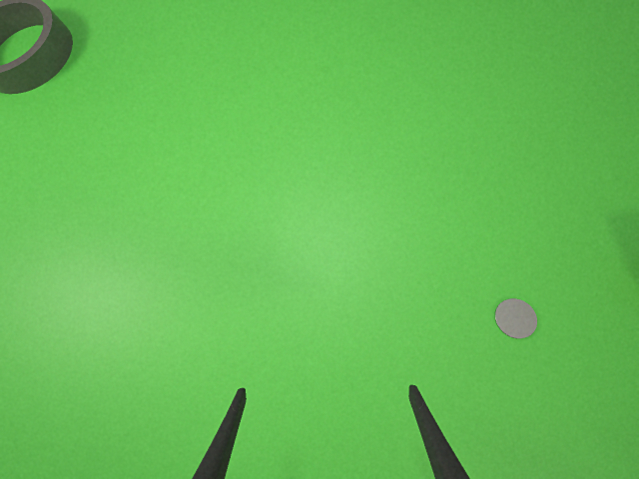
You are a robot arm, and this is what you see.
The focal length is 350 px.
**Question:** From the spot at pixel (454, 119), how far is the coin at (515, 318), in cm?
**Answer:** 15.2

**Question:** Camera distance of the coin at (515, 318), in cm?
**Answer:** 21.8

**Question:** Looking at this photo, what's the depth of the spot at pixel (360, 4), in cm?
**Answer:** 31.4

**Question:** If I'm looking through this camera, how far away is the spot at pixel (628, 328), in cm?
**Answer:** 21.1

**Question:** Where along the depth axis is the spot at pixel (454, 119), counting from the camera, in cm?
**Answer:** 26.8

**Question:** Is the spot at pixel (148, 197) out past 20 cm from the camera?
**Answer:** Yep.

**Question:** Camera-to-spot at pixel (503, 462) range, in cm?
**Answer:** 19.7

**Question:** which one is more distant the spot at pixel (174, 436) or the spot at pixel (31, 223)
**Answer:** spot at pixel (31, 223)

